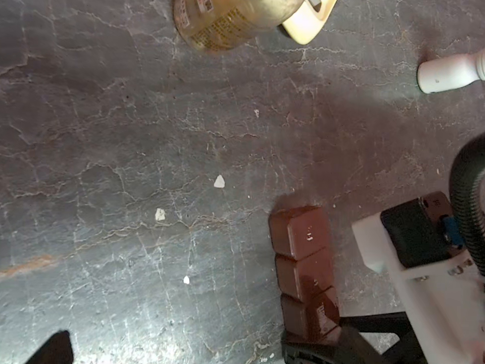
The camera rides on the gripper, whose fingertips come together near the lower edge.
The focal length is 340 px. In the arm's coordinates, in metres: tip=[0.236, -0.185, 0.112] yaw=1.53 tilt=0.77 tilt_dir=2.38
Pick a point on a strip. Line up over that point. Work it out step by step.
Strip: pixel (303, 269)
Where the gripper would land: (94, 273)
Offset right in the picture ≈ 0.143 m
Offset up in the picture ≈ -0.012 m
Picture right, in the arm's axes = (cos(yaw), sin(yaw)) = (cos(1.53), sin(1.53)) = (0.041, 0.999)
Picture up, in the arm's axes = (-sin(yaw), cos(yaw)) = (-0.999, 0.041)
Move = offset right × picture right + offset up × picture up = 0.143 × (0.041, 0.999) + (-0.012) × (-0.999, 0.041) = (0.018, 0.142) m
Target = tip + move = (0.236, -0.185) + (0.018, 0.142) = (0.254, -0.043) m
Distance to move = √(0.018² + 0.142²) = 0.143 m
Already lined up (within 0.02 m)? 0.143 ≥ 0.02, so no
